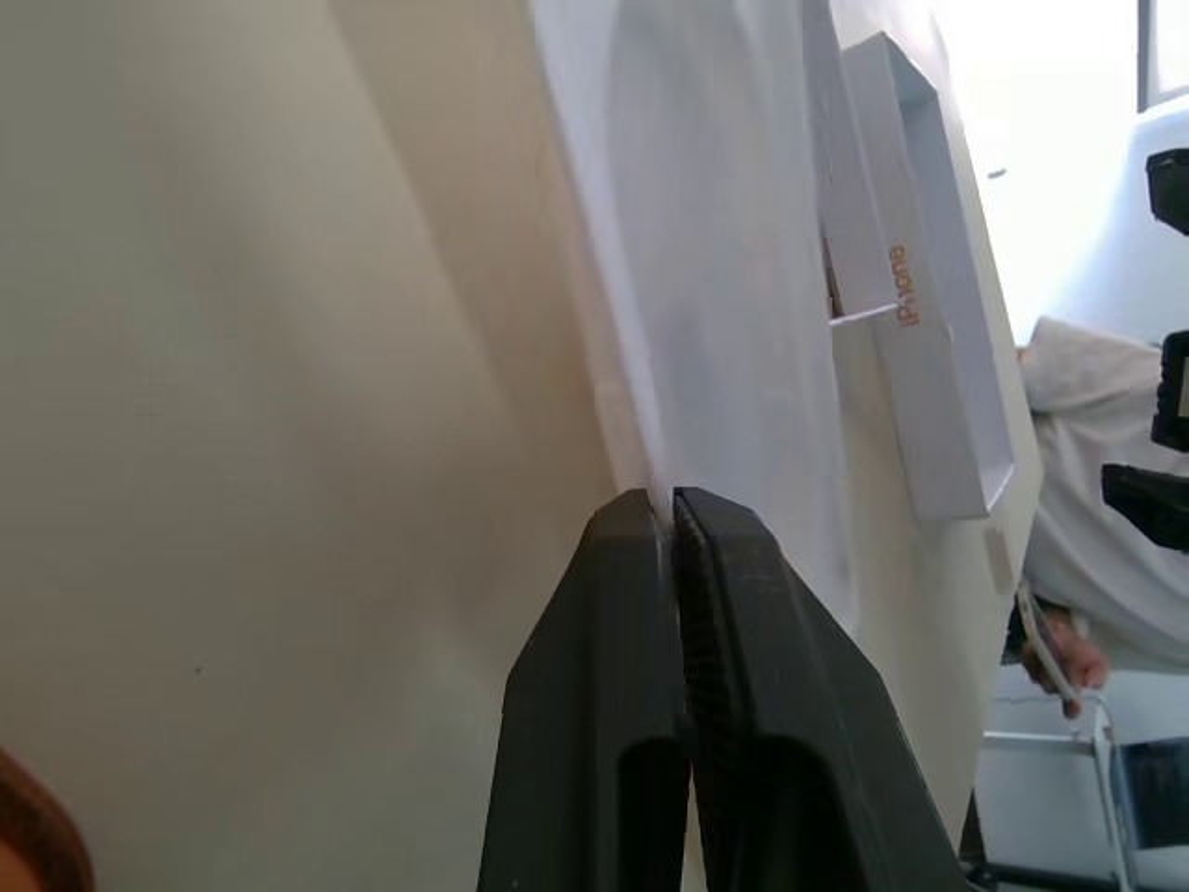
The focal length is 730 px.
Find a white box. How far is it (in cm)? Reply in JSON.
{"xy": [935, 344], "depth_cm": 31.6}
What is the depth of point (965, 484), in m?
0.327
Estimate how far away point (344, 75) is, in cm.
11.6
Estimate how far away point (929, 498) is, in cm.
33.3
